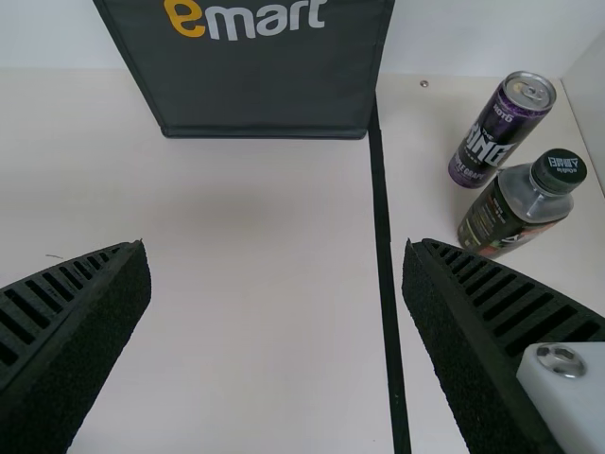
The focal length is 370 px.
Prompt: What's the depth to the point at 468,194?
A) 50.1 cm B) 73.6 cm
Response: A)

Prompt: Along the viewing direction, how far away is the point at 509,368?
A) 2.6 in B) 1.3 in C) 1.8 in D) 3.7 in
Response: A)

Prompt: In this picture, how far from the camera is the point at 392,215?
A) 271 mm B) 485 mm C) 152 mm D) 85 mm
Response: B)

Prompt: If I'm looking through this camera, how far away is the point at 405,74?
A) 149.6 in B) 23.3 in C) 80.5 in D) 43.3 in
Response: B)

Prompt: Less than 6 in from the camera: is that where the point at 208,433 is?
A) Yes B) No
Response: B)

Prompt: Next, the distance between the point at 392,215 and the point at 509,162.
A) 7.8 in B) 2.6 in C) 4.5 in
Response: A)

